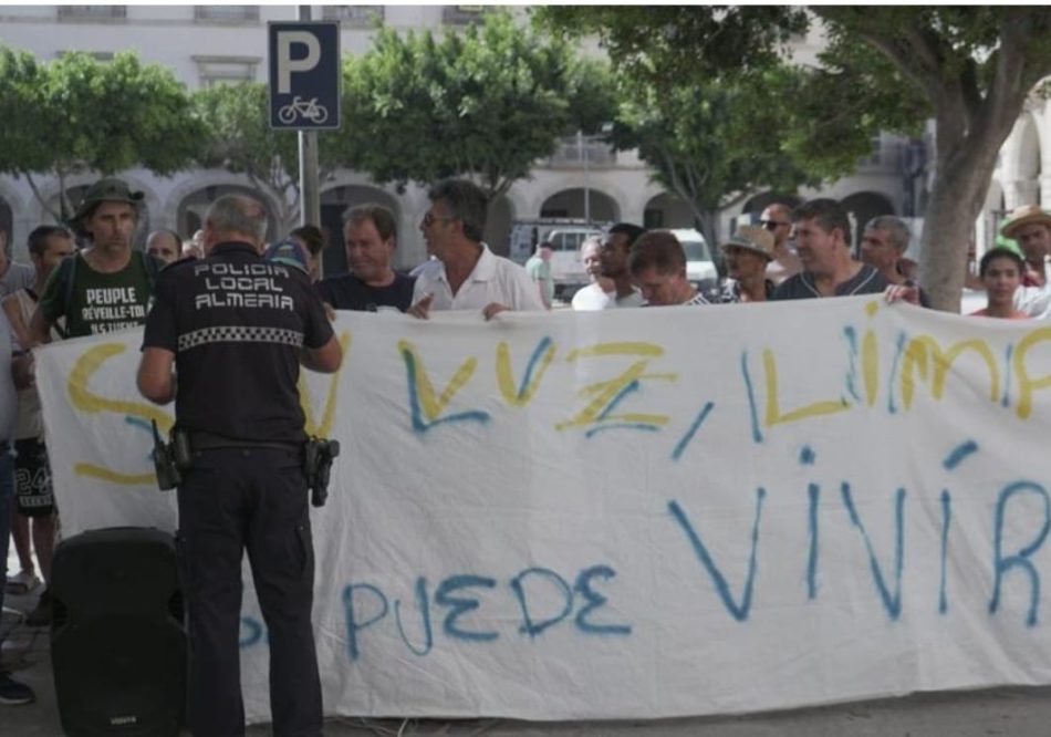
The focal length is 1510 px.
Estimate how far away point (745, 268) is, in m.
6.312
